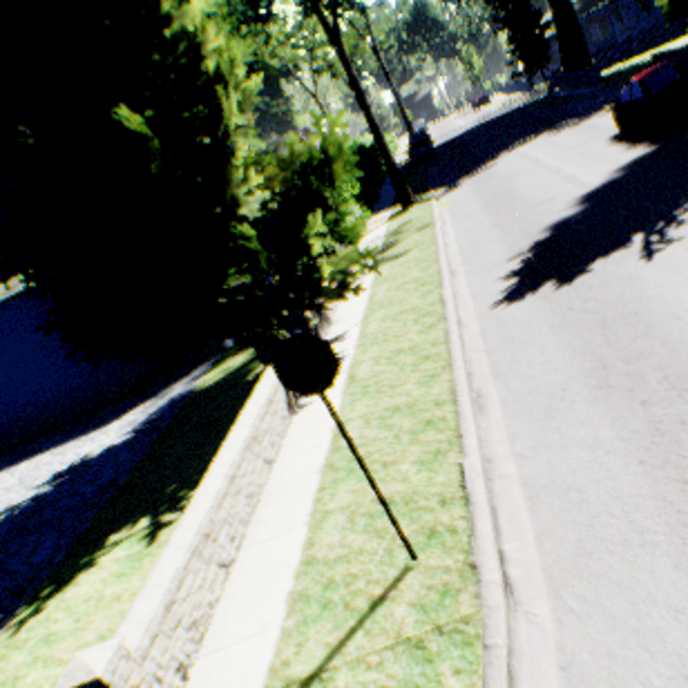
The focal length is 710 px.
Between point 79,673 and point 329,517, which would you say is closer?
point 79,673

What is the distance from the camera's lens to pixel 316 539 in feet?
25.5

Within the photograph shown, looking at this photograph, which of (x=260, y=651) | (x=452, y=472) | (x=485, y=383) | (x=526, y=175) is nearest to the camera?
(x=260, y=651)

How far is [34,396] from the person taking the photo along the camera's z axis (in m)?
21.9

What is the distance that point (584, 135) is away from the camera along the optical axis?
2925cm

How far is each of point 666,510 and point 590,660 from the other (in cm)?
164

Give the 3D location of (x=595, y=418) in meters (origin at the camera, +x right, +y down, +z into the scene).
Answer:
(2.74, 0.81, 7.41)

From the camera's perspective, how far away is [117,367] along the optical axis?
70.0ft

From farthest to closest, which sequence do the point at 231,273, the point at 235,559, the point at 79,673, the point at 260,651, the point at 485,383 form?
1. the point at 231,273
2. the point at 485,383
3. the point at 235,559
4. the point at 260,651
5. the point at 79,673

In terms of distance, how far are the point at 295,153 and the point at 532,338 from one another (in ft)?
21.2

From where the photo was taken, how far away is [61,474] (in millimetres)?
16326

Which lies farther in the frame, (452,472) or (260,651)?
(452,472)

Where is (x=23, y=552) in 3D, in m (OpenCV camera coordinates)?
(-5.07, 3.49, 12.56)

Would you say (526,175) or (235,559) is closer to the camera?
(235,559)

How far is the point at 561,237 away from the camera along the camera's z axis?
50.5 feet

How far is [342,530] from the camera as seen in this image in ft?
25.1

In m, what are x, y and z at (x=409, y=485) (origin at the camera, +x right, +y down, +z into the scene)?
(0.74, 1.60, 7.85)

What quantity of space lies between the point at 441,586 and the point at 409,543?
61 centimetres

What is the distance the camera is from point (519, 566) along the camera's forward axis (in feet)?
18.8

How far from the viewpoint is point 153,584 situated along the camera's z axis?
271 inches

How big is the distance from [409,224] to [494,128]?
1224 inches

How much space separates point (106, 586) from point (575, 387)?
21.3ft

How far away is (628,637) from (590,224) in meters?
12.4
